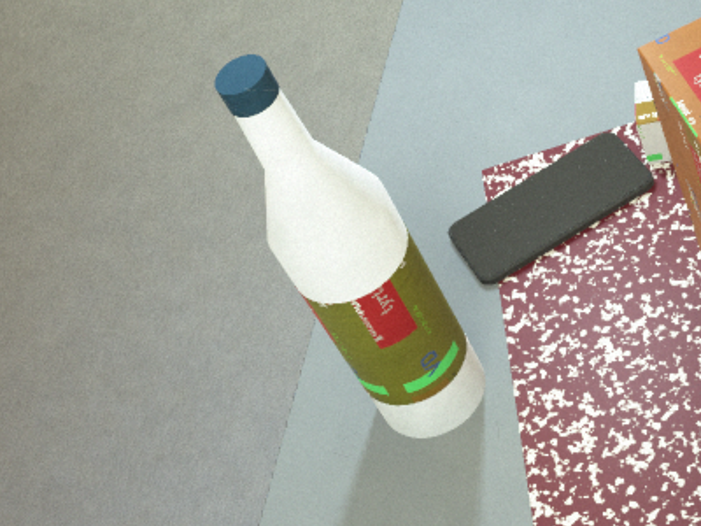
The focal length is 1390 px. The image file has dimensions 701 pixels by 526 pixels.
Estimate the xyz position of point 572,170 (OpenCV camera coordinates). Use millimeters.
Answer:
(163, -67, 1018)

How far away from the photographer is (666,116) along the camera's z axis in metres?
0.781

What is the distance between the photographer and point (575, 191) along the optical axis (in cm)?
100.4

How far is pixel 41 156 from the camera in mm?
2551

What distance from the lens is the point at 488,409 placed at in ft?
3.022

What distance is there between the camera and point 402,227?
2.720 feet

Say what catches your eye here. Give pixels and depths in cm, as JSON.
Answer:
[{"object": "bottle", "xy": [356, 263], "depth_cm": 80.1}]

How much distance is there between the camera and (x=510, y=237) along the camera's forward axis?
1.000 meters

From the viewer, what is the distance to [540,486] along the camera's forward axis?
0.866 meters

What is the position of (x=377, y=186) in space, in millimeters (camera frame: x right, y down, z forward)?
(16, -44, 811)

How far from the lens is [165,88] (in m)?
2.537
